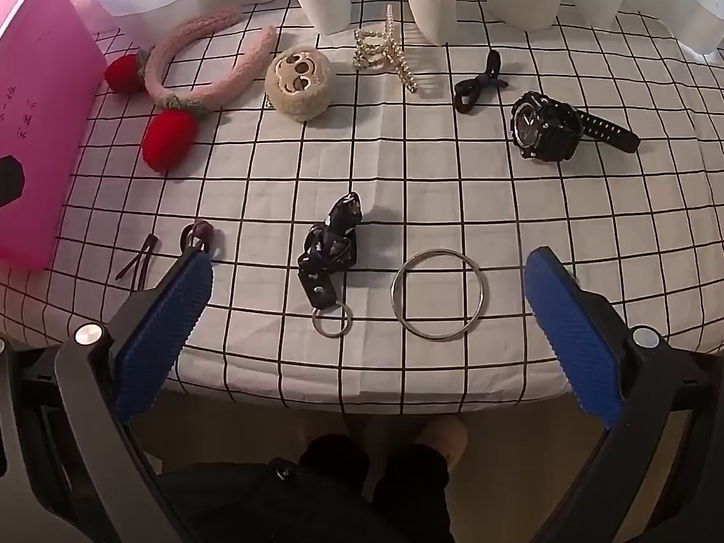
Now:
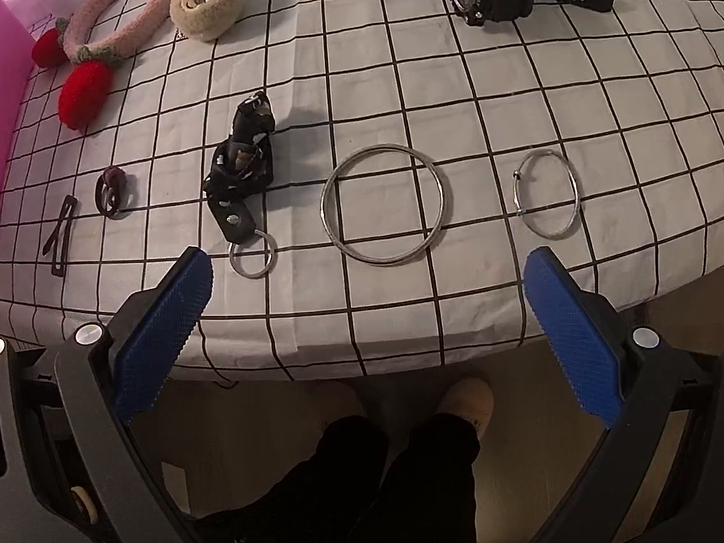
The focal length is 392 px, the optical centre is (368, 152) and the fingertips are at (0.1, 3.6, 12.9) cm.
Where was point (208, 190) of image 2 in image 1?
[302, 266]
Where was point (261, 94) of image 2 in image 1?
[354, 194]
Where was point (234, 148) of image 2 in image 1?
[329, 237]
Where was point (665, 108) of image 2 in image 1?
[658, 242]
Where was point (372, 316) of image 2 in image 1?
[419, 375]
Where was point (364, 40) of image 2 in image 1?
[437, 153]
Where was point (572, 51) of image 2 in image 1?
[597, 187]
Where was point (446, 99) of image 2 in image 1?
[495, 218]
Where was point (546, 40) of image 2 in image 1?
[579, 176]
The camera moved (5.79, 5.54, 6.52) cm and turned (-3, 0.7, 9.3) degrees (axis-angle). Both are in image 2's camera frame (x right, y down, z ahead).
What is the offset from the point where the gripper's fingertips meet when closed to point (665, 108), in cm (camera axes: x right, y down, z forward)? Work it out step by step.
Same point in image 1: (658, 242)
Lens distortion: too large to triangulate
Depth ≈ 22.1 cm
Right of the camera ≈ 21.3 cm
Down from the camera ≈ -3.2 cm
From the fingertips = (right, down, depth) - fingertips = (21.3, -3.2, 22.1) - (0.1, 3.6, 12.9) = (21.2, -6.8, 9.2) cm
Would closing now pinch that exact spot? no
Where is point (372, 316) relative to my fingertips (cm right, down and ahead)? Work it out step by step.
Same point in image 1: (419, 375)
Lens distortion: too large to triangulate
Depth ≈ 19.9 cm
Right of the camera ≈ 0.2 cm
Down from the camera ≈ 8.9 cm
From the fingertips = (right, down, depth) - fingertips = (0.2, 8.9, 19.9) - (0.1, 3.6, 12.9) = (0.1, 5.3, 7.0) cm
Would closing now pinch that exact spot? no
